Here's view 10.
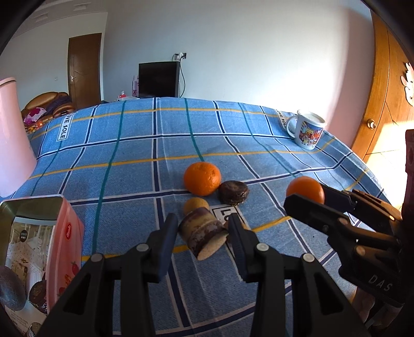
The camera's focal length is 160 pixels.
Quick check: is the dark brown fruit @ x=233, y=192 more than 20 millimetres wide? yep
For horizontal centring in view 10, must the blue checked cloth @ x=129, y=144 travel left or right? right
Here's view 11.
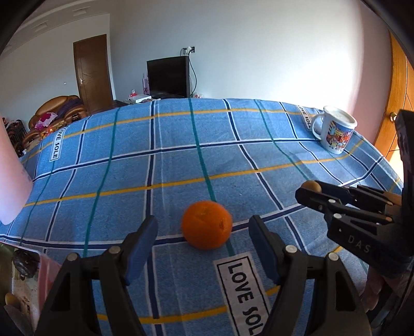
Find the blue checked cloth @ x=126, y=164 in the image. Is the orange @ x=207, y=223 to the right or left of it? right
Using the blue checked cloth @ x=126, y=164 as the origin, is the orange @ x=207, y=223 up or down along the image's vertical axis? down
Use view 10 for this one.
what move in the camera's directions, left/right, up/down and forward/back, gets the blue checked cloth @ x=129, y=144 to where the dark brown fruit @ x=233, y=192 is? right: 177 millimetres, down: 80 millimetres and back: 95 millimetres
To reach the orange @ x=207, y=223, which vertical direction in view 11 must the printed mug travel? down
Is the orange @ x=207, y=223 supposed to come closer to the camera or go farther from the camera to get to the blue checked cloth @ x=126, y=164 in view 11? farther
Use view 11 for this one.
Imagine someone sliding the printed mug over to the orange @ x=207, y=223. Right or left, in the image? left
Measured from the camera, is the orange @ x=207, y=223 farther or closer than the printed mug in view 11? closer
